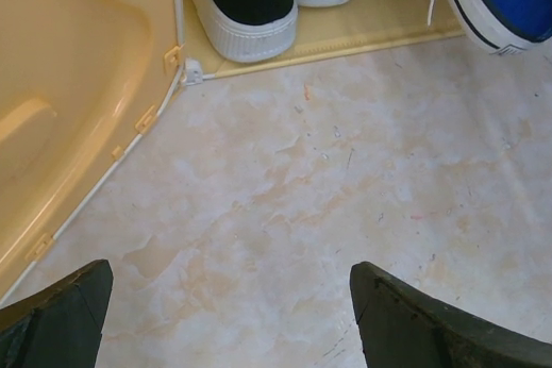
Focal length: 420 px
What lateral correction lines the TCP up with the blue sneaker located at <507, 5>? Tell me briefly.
About 7.4 inches right, I think.
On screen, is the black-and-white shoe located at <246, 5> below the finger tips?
No.
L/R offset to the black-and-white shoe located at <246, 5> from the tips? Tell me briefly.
Maybe 0.4 inches right.
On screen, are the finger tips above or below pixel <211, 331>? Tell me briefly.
In the image, the finger tips are above pixel <211, 331>.
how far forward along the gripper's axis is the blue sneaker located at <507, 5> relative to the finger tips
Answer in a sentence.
I'd say 8.3 inches.
